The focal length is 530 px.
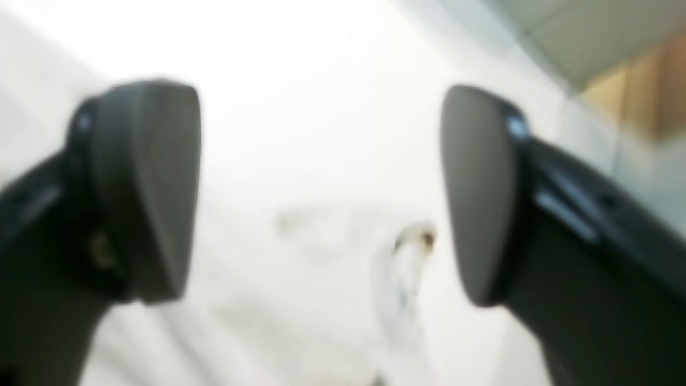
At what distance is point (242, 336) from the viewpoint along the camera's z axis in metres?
0.33

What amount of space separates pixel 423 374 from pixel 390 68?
0.879ft

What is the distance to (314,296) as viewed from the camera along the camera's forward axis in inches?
14.53

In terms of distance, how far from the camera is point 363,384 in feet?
1.18

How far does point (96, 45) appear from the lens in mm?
340

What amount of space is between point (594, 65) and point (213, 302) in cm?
53.3

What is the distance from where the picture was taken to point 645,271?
2.60 inches

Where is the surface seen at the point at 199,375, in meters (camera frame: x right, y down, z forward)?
(-0.083, 0.105, 0.309)

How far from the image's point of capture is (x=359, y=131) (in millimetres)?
447

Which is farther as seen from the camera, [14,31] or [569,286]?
[14,31]

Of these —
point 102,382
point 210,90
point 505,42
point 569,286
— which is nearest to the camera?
point 569,286

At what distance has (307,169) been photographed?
15.84 inches

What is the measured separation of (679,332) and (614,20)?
0.62 meters

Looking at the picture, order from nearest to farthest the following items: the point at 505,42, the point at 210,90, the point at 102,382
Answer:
the point at 102,382
the point at 210,90
the point at 505,42

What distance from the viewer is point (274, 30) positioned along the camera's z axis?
1.420 ft

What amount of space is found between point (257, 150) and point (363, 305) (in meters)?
0.14

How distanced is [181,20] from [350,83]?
0.15 meters

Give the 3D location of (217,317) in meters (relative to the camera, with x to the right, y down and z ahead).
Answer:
(-0.077, 0.075, 0.326)

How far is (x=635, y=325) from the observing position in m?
0.07

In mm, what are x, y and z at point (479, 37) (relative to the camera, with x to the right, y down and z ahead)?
(154, -178, 598)

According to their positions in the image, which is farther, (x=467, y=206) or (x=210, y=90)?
(x=210, y=90)

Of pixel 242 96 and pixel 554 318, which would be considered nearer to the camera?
pixel 554 318

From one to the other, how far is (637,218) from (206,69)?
1.156 feet
